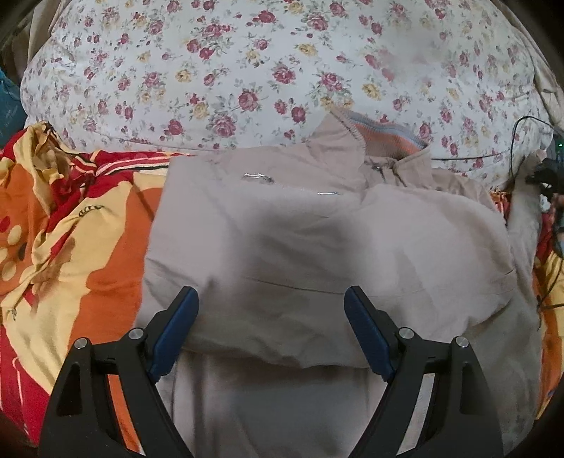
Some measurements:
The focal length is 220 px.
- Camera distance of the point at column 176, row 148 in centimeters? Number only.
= 27.8
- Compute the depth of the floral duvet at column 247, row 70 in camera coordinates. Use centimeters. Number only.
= 22.4
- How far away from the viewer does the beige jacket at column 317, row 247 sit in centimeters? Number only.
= 15.6
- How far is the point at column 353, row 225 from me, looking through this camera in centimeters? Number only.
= 16.7
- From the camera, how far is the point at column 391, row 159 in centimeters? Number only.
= 25.1
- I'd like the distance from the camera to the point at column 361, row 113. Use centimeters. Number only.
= 23.5
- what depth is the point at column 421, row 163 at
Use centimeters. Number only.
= 21.5
